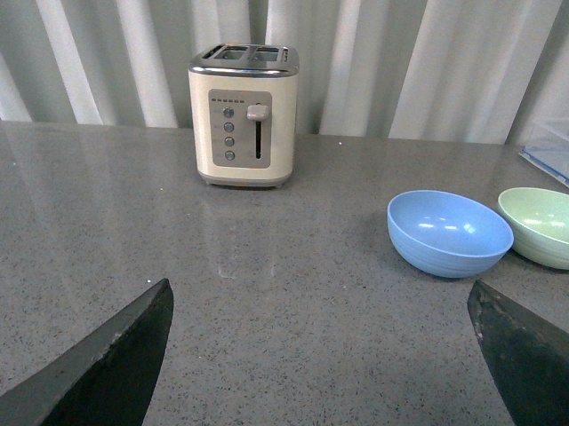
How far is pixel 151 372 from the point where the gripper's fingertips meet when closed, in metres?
0.047

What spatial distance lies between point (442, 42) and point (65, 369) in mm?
789

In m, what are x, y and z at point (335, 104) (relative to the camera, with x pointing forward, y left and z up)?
(0.743, -0.108, 0.239)

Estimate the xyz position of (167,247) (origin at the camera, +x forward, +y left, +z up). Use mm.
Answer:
(426, 140, -35)

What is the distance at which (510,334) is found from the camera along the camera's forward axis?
3.28 inches

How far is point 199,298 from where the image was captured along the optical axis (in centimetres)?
35.6

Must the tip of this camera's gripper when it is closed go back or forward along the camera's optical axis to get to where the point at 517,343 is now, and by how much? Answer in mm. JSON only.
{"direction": "back", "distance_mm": 20}

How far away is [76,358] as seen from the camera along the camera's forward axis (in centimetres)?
6.8

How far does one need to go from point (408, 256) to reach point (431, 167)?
1.134ft

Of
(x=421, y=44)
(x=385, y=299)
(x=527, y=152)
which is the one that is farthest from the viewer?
(x=527, y=152)

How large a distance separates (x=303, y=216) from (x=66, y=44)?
1.948 feet

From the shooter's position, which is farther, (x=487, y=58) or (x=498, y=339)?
(x=487, y=58)

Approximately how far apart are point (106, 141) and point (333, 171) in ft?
1.531

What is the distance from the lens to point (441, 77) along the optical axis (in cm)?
72.1

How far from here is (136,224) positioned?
1.524ft

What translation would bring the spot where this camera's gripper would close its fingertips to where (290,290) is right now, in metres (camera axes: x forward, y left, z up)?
(0.269, 0.003, -0.054)

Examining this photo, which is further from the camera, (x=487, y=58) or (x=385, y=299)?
(x=487, y=58)

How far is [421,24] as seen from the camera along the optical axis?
65.7 cm

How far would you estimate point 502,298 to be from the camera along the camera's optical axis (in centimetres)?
9.0

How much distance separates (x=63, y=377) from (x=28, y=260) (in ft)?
1.364

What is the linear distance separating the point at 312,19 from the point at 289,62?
0.253 metres

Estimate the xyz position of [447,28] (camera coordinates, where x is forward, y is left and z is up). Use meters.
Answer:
(0.660, -0.307, 0.357)

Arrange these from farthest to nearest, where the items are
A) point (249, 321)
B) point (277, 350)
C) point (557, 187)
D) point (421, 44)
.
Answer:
point (421, 44) → point (557, 187) → point (249, 321) → point (277, 350)

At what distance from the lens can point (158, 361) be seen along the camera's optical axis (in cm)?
9.1

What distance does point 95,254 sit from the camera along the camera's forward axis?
0.409m

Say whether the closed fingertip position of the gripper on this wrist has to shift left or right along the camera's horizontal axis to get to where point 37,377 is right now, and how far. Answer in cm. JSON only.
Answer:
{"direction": "left", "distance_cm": 5.3}

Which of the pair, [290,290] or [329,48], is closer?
[290,290]
